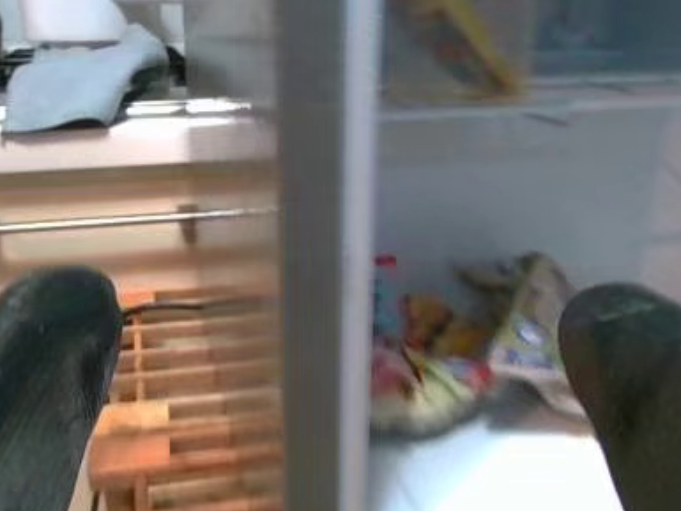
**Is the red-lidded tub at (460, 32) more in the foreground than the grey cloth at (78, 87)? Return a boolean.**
True

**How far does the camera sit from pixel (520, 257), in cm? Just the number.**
48.1

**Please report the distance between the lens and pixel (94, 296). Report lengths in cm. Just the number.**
9.1

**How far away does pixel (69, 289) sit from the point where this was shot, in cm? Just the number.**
8.8

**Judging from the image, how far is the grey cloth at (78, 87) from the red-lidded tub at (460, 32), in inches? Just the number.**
16.3

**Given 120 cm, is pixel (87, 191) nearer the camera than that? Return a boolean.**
True

